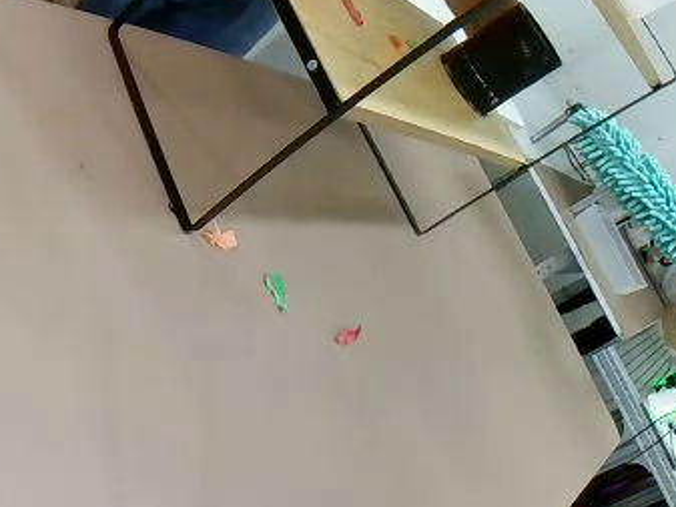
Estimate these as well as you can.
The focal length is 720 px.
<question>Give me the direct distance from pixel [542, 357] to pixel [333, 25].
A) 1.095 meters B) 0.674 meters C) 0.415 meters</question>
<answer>B) 0.674 meters</answer>
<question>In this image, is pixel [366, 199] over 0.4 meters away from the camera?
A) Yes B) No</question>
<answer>A) Yes</answer>
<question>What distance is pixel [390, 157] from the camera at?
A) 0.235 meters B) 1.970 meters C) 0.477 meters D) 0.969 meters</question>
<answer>D) 0.969 meters</answer>
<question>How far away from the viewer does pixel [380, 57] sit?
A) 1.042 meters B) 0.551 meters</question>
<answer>B) 0.551 meters</answer>
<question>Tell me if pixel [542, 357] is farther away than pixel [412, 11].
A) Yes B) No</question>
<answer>A) Yes</answer>
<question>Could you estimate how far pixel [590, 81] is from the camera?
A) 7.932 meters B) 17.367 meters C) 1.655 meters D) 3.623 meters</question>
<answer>D) 3.623 meters</answer>
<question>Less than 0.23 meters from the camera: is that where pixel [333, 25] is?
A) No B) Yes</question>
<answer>A) No</answer>
